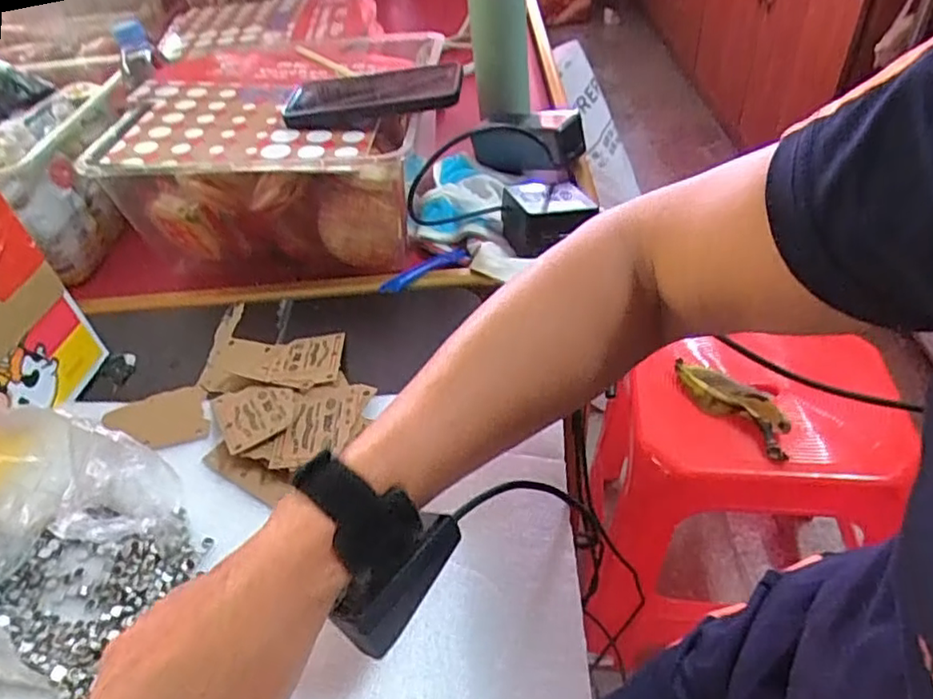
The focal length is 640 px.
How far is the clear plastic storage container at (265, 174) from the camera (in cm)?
64.8
